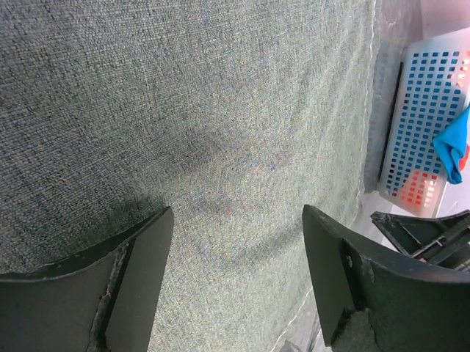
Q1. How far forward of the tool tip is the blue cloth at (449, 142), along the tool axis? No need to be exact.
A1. 22 cm ahead.

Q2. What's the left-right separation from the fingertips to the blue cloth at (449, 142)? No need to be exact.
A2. 31 cm to the right, more or less.

